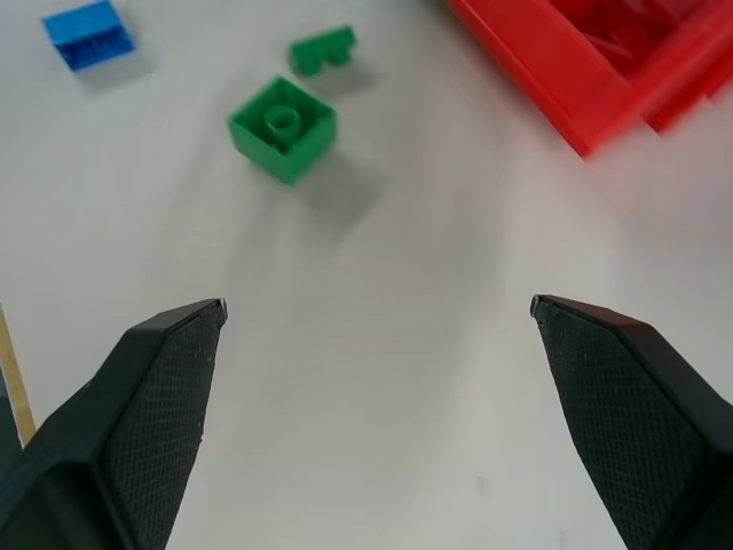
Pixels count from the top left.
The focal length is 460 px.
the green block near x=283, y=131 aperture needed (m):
0.036
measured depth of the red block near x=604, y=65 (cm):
16.6
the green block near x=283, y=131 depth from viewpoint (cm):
18.2
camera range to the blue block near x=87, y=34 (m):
0.209
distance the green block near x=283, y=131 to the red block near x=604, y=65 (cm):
12.4
